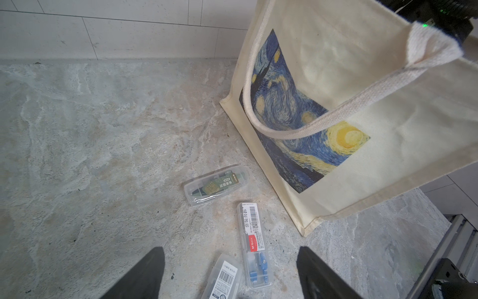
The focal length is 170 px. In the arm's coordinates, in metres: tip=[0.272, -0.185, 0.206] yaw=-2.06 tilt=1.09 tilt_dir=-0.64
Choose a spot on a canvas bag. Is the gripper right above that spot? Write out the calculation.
Canvas bag: pixel (329, 55)
Where the gripper would land: (196, 269)
Gap right in the image ≈ 0.086 m
Gap up in the image ≈ 0.158 m
Image right, in the arm's axes = (cos(yaw), sin(yaw)) = (cos(-2.06), sin(-2.06)) = (-0.470, -0.883)
Image up, in the arm's axes = (-sin(yaw), cos(yaw)) = (0.883, -0.470)
Move = gap right × image right + gap up × image up = 0.086 × (-0.470, -0.883) + 0.158 × (0.883, -0.470) = (0.099, -0.150) m
Target = tip + move = (0.272, -0.185) + (0.099, -0.150) = (0.371, -0.335) m
Distance to move = √(0.099² + (-0.150)²) = 0.180 m
Lined up (within 0.02 m)? 0.180 ≥ 0.02, so no
